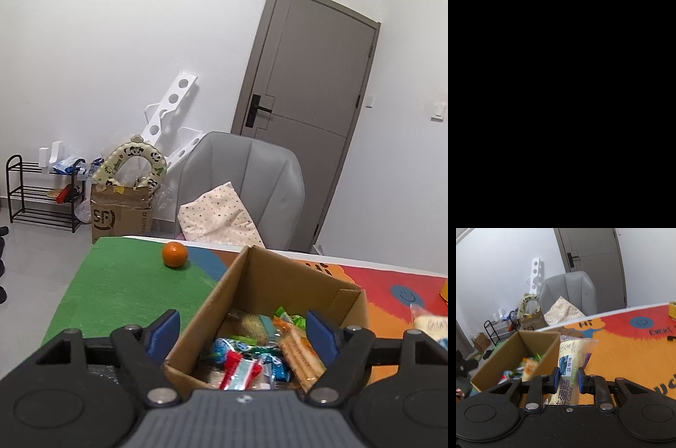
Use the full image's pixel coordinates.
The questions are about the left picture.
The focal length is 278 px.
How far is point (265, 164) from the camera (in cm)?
106.1
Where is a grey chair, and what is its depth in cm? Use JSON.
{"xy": [246, 186], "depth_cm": 109.0}
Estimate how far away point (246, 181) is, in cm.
108.6
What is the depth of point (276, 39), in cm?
148.6
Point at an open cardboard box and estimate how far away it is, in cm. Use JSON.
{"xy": [285, 277], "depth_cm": 34.2}
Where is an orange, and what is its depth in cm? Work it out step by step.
Location: (174, 254)
Endpoints: (171, 241), (178, 267)
Size in pixels = sqrt((178 - 171)^2 + (267 - 241)^2) = 27 px
True size ≈ 4.4 cm
Distance = focal length * true size / size in pixels = 278 * 4.4 / 27 = 45.3 cm
